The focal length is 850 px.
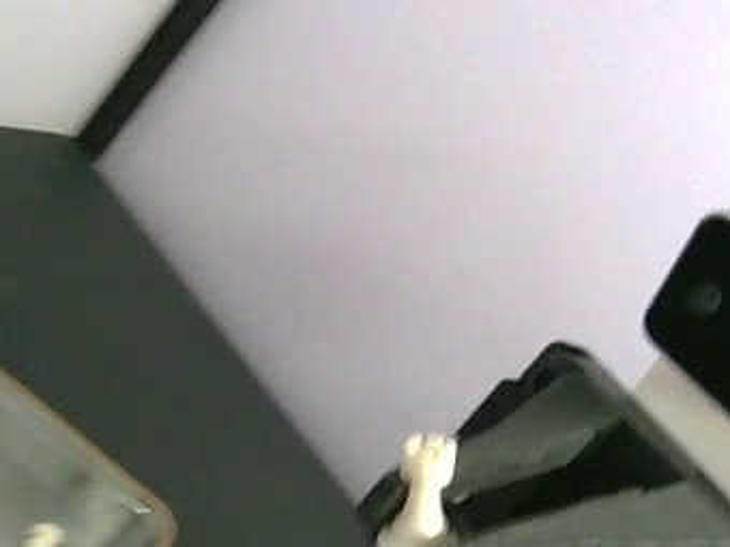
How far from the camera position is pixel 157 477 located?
0.598 m

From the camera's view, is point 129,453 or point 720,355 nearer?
point 720,355

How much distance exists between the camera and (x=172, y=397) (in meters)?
0.677

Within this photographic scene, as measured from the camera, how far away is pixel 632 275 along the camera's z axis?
0.705m

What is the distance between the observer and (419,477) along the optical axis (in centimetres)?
17.1

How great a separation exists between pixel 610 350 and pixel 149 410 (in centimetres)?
38.3

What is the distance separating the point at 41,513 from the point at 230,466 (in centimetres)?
19.5

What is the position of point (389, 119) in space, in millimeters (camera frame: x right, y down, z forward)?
(21, -139, 783)

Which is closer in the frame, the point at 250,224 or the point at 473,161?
the point at 473,161

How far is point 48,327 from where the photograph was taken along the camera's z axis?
629mm

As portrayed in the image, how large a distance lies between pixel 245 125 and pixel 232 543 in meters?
0.421

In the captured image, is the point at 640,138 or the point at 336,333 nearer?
the point at 640,138

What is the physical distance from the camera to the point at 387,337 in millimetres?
793

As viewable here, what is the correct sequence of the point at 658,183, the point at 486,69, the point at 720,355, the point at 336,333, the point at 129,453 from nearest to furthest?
the point at 720,355
the point at 129,453
the point at 658,183
the point at 486,69
the point at 336,333

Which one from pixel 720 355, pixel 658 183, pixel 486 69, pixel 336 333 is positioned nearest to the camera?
pixel 720 355

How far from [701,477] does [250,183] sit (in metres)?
0.677

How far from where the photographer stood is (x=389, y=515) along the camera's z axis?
0.174m

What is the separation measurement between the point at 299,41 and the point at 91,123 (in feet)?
0.824

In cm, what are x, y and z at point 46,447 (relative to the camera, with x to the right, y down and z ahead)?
(-19.4, 10.5, 49.5)

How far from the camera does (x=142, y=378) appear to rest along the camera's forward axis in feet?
2.184

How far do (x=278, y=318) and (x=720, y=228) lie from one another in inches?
25.88

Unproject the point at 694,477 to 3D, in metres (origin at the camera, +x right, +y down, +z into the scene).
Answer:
(0.083, 0.052, 0.212)

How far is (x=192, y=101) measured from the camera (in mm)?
870
